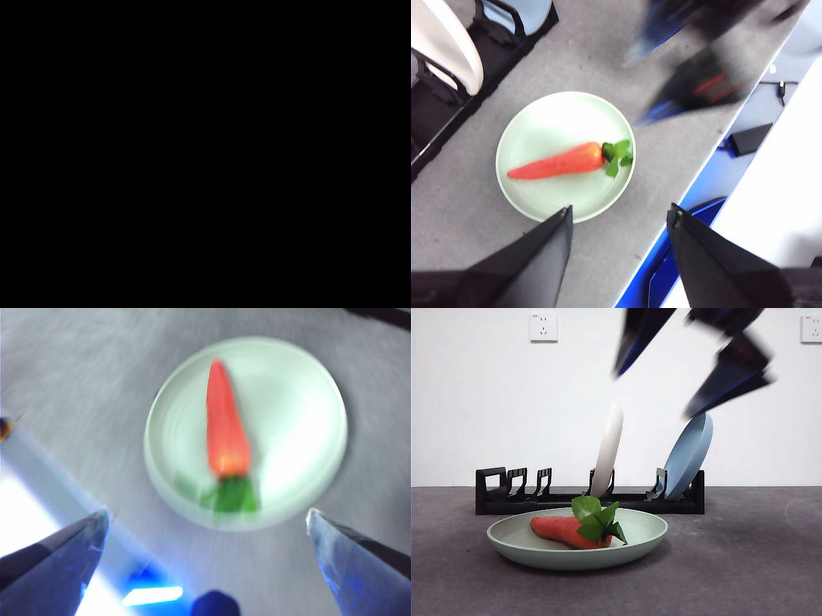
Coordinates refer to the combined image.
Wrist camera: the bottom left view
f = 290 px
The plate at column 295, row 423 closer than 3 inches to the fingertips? no
